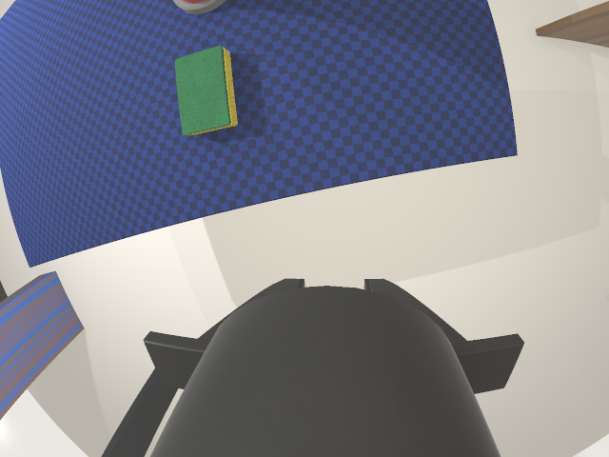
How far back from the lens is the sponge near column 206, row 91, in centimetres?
30 cm.

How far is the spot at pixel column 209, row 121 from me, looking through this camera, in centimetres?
31 cm.

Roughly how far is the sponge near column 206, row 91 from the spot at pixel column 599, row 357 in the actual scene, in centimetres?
279 cm.

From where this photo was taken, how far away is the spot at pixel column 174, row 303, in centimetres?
132 cm.

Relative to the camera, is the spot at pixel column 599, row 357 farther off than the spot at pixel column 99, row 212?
Yep.

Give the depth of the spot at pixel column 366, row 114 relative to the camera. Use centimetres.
32 cm.

